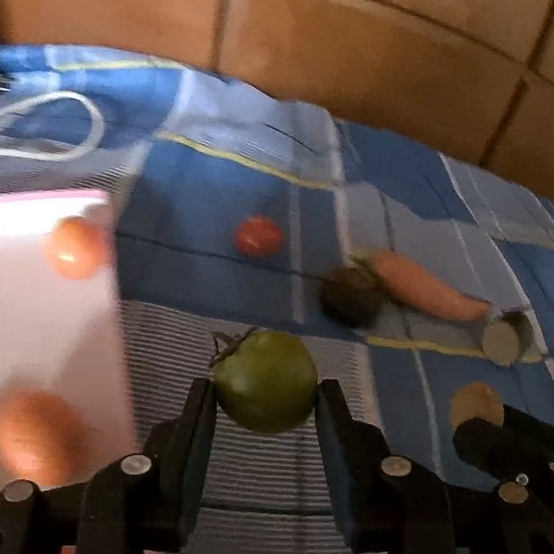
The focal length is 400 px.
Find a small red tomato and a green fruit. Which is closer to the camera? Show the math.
Small red tomato: pixel (258, 236), depth ≈ 25.3 cm
Green fruit: pixel (265, 381), depth ≈ 11.0 cm
Comparison: 11.0 < 25.3
Answer: green fruit
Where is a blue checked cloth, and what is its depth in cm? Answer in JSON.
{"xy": [197, 152], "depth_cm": 31.0}
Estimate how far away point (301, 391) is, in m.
0.113
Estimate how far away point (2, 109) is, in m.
0.327
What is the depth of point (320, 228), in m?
0.303
